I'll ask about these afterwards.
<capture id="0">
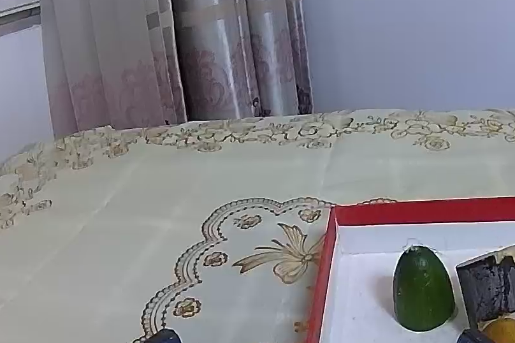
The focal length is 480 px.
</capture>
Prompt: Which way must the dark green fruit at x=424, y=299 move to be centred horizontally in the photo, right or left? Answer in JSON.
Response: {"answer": "left"}

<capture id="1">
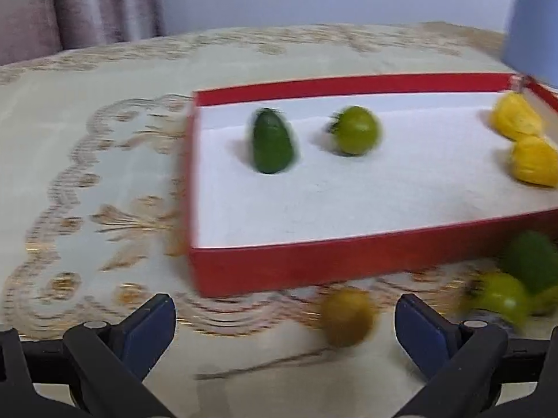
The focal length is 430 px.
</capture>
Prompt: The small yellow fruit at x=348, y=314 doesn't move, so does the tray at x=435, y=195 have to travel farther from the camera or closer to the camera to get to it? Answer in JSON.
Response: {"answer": "closer"}

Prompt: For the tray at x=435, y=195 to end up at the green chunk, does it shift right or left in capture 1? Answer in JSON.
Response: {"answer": "right"}

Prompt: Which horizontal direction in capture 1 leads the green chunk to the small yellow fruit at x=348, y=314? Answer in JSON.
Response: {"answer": "left"}

